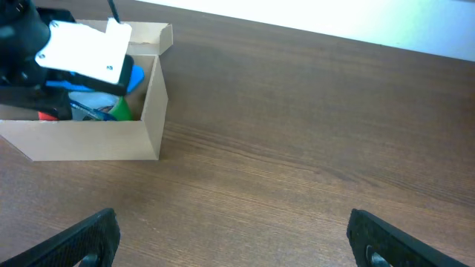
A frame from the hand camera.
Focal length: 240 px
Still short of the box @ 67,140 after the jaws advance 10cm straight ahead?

Yes

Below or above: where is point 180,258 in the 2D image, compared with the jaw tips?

Below

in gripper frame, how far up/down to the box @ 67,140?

Down 0.073m

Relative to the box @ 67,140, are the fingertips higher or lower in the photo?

Lower

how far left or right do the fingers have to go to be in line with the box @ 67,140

Left 0.230m

